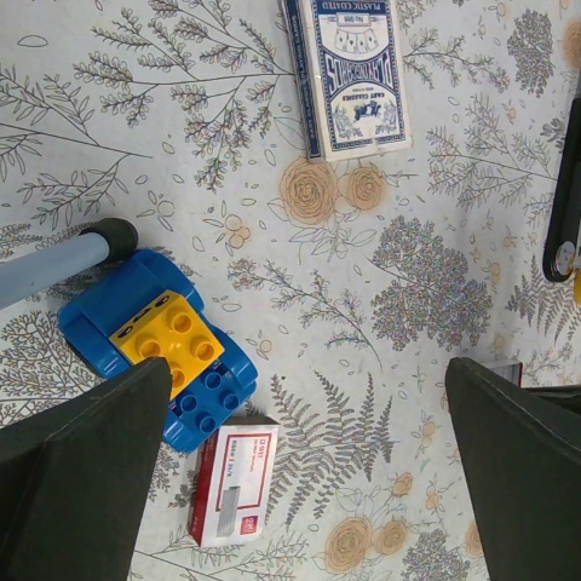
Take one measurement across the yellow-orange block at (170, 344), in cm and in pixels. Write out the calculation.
True span: about 3.5 cm
Endpoints: (140, 311), (198, 375)
Span in the image = sqrt((198 - 140)^2 + (375 - 311)^2) = 86 px
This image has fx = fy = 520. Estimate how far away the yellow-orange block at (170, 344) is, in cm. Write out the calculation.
Distance from the camera = focal length * true span / span in the image = 520 * 3.5 / 86 = 21.2 cm
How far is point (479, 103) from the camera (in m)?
0.370
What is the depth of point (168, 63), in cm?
24.9
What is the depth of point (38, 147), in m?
0.224
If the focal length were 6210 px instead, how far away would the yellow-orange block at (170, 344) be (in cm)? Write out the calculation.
Distance from the camera = focal length * true span / span in the image = 6210 * 3.5 / 86 = 252.7 cm
